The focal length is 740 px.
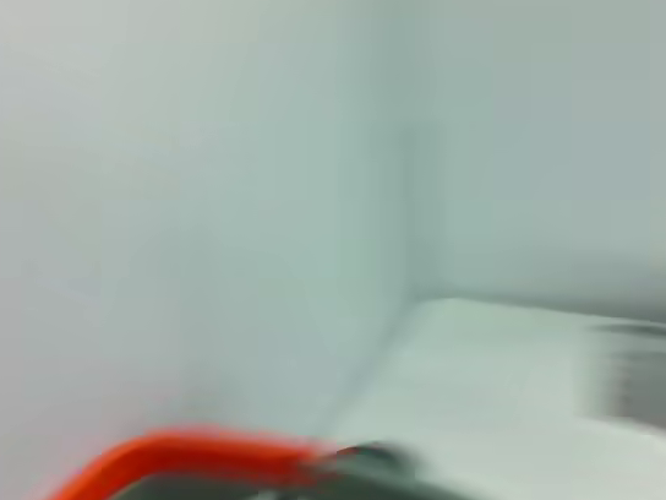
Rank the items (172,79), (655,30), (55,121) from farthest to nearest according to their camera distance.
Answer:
(655,30) → (172,79) → (55,121)

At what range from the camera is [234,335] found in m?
0.601

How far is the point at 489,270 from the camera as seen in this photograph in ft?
2.822

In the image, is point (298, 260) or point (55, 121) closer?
point (55, 121)

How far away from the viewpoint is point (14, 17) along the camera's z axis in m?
0.386

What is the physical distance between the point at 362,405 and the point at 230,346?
188 millimetres

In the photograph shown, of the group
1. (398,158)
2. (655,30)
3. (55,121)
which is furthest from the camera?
(398,158)

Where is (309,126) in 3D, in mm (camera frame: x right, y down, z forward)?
(-22, -113, 683)

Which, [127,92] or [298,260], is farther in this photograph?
[298,260]

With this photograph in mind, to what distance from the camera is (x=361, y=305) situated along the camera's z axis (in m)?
0.823

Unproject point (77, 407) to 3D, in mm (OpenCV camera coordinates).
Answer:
(-155, 96, 454)

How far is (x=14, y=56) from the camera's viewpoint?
389mm

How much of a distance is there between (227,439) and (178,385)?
113 mm

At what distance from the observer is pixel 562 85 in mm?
730

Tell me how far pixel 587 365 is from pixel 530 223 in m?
0.169

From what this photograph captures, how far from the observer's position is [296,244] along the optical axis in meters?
0.682

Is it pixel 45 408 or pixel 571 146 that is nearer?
pixel 45 408

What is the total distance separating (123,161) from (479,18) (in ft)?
1.324

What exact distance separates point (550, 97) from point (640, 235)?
180mm

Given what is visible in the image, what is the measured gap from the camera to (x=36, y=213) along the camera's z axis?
1.355ft

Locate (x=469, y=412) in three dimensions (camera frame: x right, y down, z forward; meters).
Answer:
(0.127, 0.151, 0.695)

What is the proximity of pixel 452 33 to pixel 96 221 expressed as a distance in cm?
42.7

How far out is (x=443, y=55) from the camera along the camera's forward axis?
747 mm
